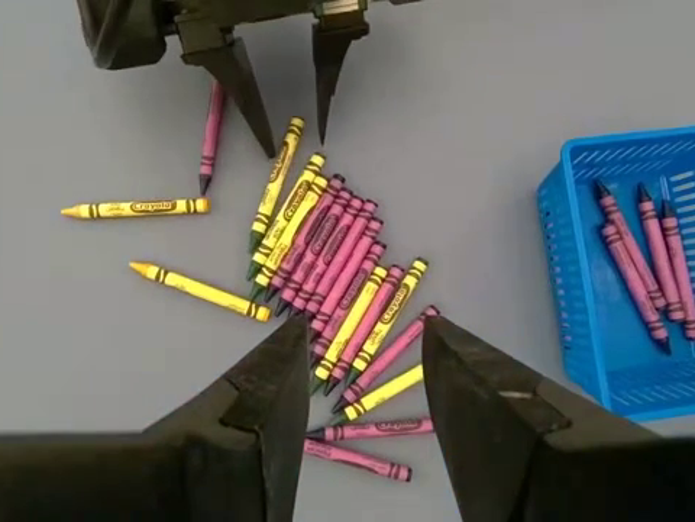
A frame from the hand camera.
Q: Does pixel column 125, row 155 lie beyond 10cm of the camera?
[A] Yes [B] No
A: A
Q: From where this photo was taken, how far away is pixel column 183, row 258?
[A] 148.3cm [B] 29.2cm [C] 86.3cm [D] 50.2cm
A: B
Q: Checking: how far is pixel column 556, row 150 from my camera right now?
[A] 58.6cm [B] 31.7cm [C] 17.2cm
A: B
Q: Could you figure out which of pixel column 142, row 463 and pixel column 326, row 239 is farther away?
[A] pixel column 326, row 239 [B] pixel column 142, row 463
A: A
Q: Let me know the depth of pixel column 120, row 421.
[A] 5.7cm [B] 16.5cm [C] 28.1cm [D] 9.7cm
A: C
